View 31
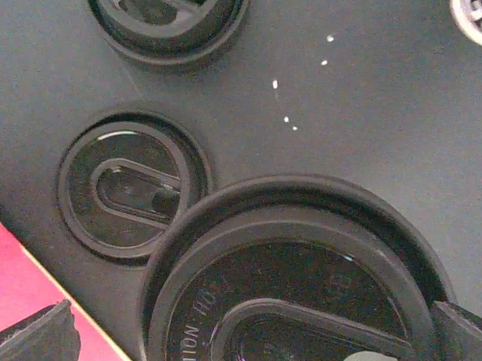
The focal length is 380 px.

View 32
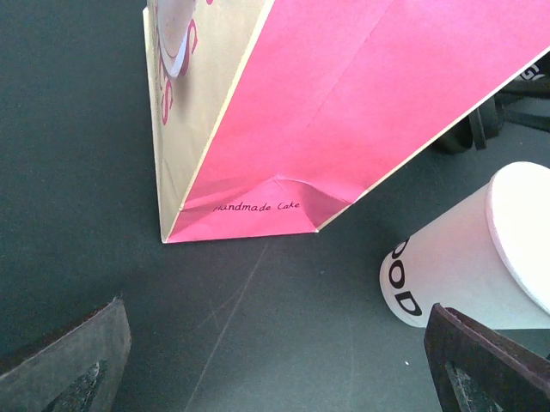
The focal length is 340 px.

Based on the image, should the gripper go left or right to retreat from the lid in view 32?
Left.

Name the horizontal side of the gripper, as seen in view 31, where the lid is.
Left.

